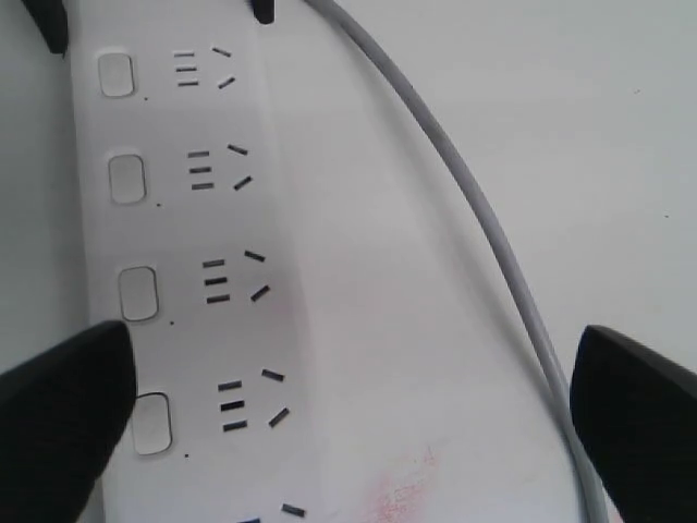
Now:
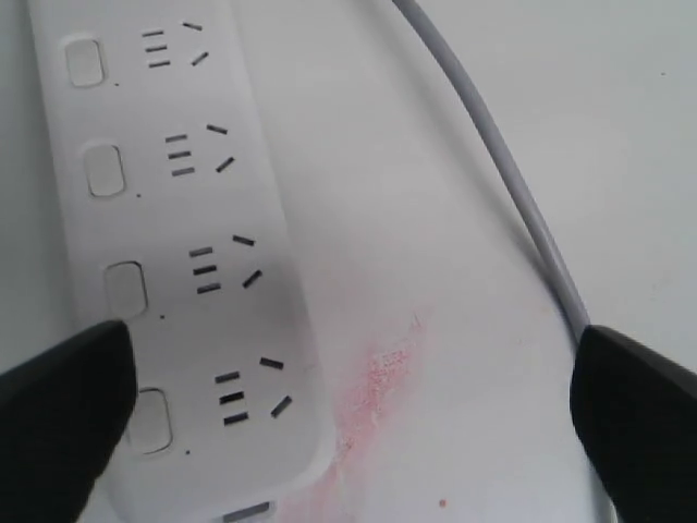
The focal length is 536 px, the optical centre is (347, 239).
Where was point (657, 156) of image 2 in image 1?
[659, 296]
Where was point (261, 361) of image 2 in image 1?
[284, 507]
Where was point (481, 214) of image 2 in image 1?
[496, 344]
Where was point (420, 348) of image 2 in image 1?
[432, 482]
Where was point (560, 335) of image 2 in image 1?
[565, 474]
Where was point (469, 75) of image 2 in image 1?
[490, 204]
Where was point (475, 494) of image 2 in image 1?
out of view
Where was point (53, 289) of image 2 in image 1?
hidden
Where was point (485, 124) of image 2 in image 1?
[503, 255]
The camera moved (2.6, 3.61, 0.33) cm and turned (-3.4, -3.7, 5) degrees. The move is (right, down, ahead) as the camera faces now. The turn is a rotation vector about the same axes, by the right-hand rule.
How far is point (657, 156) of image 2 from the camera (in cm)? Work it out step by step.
In image 1: (659, 296)
Lens distortion: small
Without the rotation = (659, 296) rotated by (3.4, 3.7, -5) degrees = (709, 236)
Disparity in y = 236 - 156 = 80 px
Pixels from centre = 236 - 239 = -3 px
Depth = (focal length · move down - pixels from centre · move ahead) / disparity = (536 · 3.61 - (-3) · 0.33) / 80 = (1934.96 - (-0.99)) / 80 = 1935.95 / 80 = 24.2 cm
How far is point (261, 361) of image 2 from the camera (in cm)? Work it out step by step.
In image 1: (284, 507)
Lens distortion: small
Without the rotation = (284, 507) rotated by (3.4, 3.7, -5) degrees = (342, 470)
Disparity in y = 470 - 361 = 109 px
Pixels from centre = 470 - 239 = 231 px
Depth = (focal length · move down - pixels from centre · move ahead) / disparity = (536 · 3.61 - 231 · 0.33) / 109 = (1934.96 - 76.23) / 109 = 1858.73 / 109 = 17.1 cm
